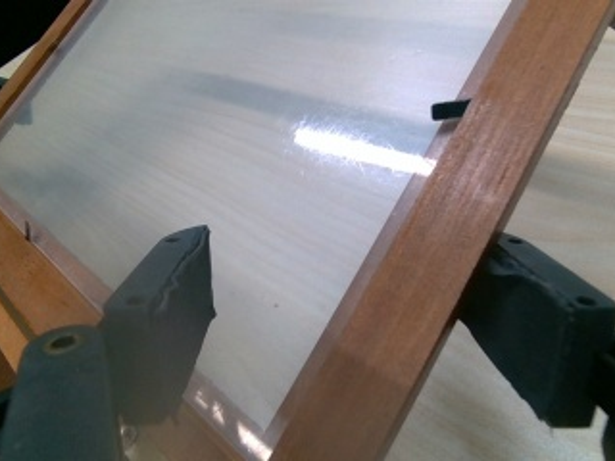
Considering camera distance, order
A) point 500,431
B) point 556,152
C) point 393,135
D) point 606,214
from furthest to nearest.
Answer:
point 393,135, point 556,152, point 606,214, point 500,431

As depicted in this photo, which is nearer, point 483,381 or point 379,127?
point 483,381

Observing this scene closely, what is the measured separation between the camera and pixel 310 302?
0.17m

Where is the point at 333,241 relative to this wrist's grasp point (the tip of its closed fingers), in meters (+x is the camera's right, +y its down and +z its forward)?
(0.004, -0.002, 0.067)

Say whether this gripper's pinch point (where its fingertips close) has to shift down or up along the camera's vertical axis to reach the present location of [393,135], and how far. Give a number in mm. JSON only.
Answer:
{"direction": "up", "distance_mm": 54}

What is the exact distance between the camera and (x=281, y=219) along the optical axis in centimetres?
19.5

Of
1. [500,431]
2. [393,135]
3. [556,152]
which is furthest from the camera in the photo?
[393,135]

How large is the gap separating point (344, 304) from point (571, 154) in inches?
4.43

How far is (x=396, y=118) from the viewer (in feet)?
0.71

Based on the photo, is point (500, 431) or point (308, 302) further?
point (308, 302)

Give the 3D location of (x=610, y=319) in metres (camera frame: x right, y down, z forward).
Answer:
(0.046, 0.014, 0.064)

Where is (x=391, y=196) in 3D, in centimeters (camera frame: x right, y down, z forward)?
(3.7, -1.5, 18.6)

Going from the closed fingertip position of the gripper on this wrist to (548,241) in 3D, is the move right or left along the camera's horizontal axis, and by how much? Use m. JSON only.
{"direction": "right", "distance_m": 0.081}

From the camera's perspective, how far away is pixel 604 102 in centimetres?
18.5

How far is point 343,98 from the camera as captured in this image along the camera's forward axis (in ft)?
0.78

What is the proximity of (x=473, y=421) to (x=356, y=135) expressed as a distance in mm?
143

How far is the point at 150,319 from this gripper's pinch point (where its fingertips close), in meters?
0.06

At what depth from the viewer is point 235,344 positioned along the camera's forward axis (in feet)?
0.53

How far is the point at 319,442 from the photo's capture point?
0.257 feet

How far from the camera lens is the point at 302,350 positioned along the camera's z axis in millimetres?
151

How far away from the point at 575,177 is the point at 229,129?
180mm

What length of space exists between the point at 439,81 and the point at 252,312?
0.513 ft

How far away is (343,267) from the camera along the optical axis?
0.17 metres

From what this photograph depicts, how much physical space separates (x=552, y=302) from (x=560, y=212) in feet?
0.36

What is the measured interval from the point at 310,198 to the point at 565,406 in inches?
5.64

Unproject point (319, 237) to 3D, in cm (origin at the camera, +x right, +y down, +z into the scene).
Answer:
(0.5, 0.3, 18.3)

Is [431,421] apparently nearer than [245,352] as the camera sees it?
Yes
